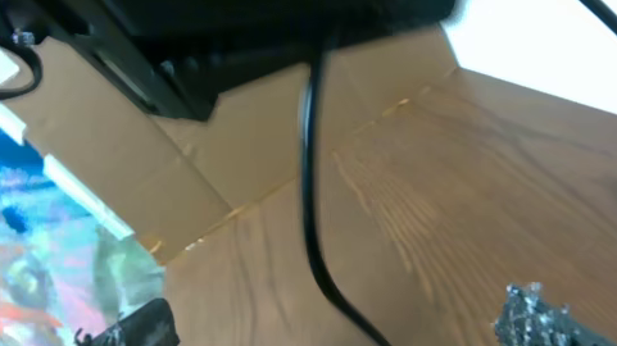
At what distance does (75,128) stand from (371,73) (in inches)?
23.97

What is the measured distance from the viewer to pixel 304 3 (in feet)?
0.304

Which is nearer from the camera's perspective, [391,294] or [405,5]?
[405,5]

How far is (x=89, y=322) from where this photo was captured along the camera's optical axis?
40.68 inches

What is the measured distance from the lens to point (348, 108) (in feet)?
2.975

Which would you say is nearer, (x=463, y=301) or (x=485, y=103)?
(x=463, y=301)

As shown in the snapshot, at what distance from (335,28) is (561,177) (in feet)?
1.692

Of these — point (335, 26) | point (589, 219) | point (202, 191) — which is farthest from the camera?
point (202, 191)

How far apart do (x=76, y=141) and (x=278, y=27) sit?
87.7 centimetres

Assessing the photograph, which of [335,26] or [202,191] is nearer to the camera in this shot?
[335,26]

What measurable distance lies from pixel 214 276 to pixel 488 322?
0.537 meters

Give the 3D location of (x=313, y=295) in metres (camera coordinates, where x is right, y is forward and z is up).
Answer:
(0.008, 0.604, -0.179)

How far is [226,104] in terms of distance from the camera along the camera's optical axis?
866 mm

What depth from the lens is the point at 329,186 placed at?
0.827m

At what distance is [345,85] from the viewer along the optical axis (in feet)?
2.901

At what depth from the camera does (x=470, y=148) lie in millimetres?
666

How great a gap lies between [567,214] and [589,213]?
22 mm

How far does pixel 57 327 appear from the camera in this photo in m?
1.026

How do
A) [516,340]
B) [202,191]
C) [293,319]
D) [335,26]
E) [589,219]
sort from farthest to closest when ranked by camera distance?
[202,191], [293,319], [589,219], [335,26], [516,340]

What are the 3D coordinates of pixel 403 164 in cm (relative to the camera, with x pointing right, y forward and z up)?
(17.1, 73.9, 1.5)

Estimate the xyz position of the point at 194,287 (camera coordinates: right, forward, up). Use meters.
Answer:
(-0.222, 0.819, -0.225)

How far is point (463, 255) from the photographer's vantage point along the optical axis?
504mm

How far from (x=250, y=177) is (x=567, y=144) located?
62.0 centimetres
